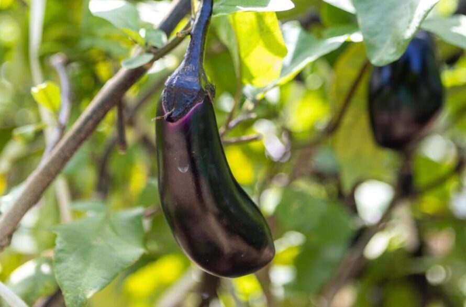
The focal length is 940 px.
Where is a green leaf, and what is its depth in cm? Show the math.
Location: (357, 127)
Endpoints: (347, 48), (364, 178)
Span in pixels = sqrt((364 - 347)^2 + (178 - 48)^2) = 131 px
Physical span: about 14.2 cm
Distance = focal length * physical span / span in pixels = 940 * 14.2 / 131 = 101.9 cm
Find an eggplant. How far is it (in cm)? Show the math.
Location: (406, 95)
Endpoints: (388, 147), (427, 33)
Span in pixels = sqrt((427 - 388)^2 + (147 - 33)^2) = 120 px
Physical span: about 11.2 cm
Distance = focal length * physical span / span in pixels = 940 * 11.2 / 120 = 87.7 cm
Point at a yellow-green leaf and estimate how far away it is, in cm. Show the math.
Location: (258, 46)
Endpoints: (253, 12), (265, 85)
Span in pixels = sqrt((265 - 253)^2 + (85 - 12)^2) = 74 px
Physical span: about 5.9 cm
Distance = focal length * physical span / span in pixels = 940 * 5.9 / 74 = 74.9 cm
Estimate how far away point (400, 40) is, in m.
0.688
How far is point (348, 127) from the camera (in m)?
1.012
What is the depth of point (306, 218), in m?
1.050
